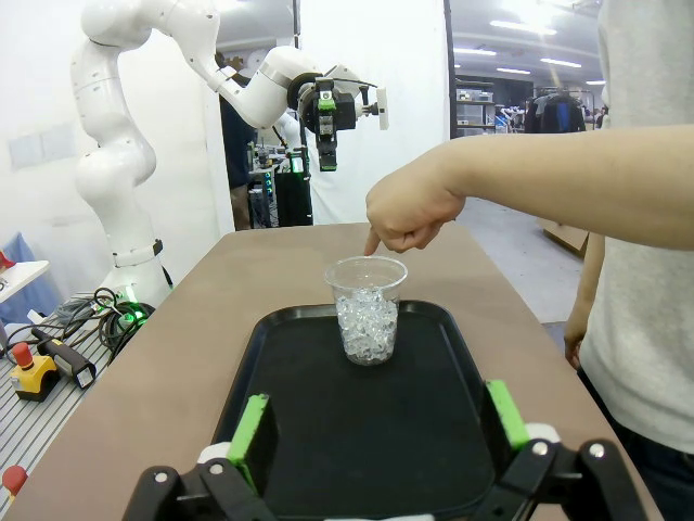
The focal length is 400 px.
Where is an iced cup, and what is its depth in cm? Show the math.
Position in the image: (355, 271)
Endpoints: (366, 256), (366, 364)
Span in pixels = 364 - 256 = 108 px
Actual span: about 11.8 cm
Depth = focal length * actual span / span in pixels = 400 * 11.8 / 108 = 43.7 cm
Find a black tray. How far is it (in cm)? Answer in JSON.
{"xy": [384, 440], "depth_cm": 32.1}
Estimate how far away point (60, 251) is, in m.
2.012
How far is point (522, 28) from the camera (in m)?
3.836
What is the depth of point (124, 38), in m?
0.619
